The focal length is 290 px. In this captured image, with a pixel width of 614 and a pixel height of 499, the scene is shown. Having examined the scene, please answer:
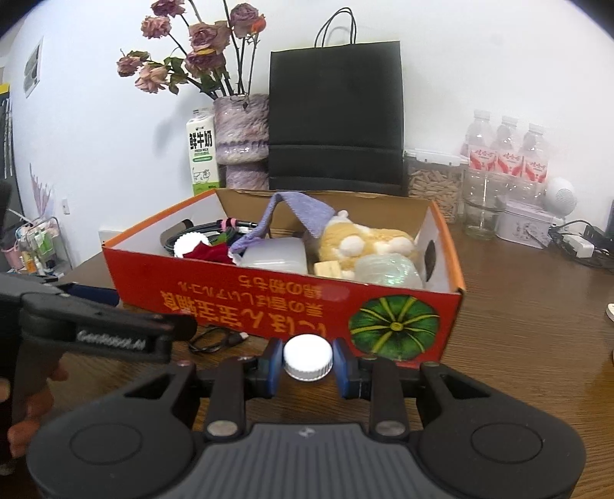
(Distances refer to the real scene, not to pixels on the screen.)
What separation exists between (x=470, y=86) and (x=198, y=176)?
63.7cm

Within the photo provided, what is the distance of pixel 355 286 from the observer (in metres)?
0.169

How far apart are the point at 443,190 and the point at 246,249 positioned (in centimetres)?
36.0

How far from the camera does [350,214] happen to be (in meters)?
0.377

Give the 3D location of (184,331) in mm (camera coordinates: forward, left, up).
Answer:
(180, 84, -37)

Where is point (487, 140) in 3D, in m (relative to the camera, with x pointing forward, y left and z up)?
(0.420, -0.342, 0.261)

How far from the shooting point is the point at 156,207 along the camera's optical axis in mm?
853

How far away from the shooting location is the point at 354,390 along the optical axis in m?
0.090

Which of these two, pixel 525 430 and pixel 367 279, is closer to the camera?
pixel 525 430

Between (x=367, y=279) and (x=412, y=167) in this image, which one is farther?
(x=412, y=167)

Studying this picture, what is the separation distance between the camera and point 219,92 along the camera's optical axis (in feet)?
1.694

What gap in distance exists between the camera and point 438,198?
455 millimetres

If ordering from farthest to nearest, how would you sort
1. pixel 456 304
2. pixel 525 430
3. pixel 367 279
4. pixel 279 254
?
pixel 279 254, pixel 367 279, pixel 456 304, pixel 525 430

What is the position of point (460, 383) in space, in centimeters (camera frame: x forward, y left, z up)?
(7.5, -4.7, -3.3)

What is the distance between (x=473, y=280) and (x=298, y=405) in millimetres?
256

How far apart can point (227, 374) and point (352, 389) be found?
0.135 feet

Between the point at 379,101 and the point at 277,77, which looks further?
the point at 277,77

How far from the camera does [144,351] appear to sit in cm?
12.3

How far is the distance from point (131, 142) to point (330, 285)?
98.2 centimetres

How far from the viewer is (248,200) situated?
1.376ft

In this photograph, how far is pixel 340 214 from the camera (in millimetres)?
353

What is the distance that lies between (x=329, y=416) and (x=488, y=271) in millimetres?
284

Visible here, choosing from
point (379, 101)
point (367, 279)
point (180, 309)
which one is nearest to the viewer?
point (367, 279)
